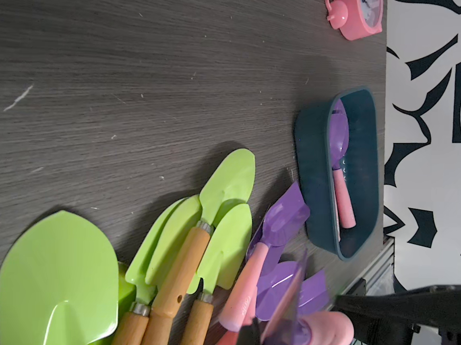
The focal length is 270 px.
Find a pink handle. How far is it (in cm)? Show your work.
Location: (344, 191)
Endpoints: (337, 169), (349, 228)
Size in the image = sqrt((349 - 337)^2 + (228 - 169)^2) = 60 px
Actual size ≈ 10.0 cm
Depth = focal length * actual size / size in the image = 270 * 10.0 / 60 = 45.0 cm
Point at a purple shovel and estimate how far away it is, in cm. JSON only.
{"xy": [338, 120], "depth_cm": 43.6}
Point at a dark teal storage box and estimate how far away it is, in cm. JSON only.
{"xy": [311, 127], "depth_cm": 36.0}
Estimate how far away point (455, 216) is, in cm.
67.5
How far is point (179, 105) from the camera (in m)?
0.26
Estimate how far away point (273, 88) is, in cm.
35.5
